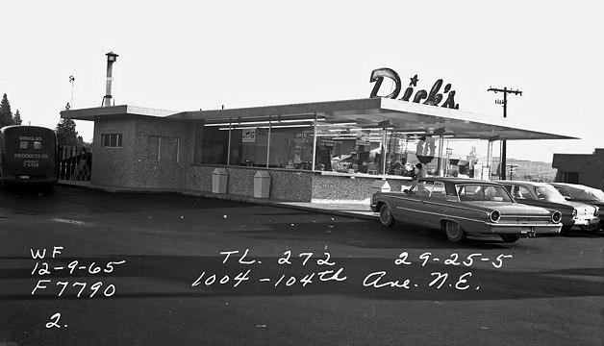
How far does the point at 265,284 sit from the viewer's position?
7.79 meters

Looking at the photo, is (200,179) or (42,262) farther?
(200,179)

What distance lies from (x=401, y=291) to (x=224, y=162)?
19.4m

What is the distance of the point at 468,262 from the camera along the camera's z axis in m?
10.4

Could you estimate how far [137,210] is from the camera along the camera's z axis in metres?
17.3

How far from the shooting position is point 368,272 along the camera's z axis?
8.95 metres

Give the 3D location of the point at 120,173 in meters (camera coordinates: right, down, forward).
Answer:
(-8.06, 0.02, 28.05)

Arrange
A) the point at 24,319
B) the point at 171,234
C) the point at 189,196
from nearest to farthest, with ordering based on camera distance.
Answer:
the point at 24,319 < the point at 171,234 < the point at 189,196

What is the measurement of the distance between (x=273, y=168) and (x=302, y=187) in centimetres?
203

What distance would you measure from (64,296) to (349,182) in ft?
54.2

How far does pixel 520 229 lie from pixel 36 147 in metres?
19.6

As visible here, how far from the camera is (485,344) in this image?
559cm

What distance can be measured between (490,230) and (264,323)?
7445mm

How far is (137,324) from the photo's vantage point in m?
5.79

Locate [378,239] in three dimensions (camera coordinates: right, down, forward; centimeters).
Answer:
(157, 137, 1293)

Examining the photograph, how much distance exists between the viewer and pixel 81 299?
6625 millimetres

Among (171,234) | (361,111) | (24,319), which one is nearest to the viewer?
(24,319)

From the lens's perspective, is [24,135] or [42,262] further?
[24,135]

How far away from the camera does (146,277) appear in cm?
781

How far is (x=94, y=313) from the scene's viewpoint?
611cm

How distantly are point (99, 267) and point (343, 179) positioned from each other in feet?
49.0

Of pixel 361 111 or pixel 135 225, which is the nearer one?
pixel 135 225

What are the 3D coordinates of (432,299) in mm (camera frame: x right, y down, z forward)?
(1524, 1479, 7375)
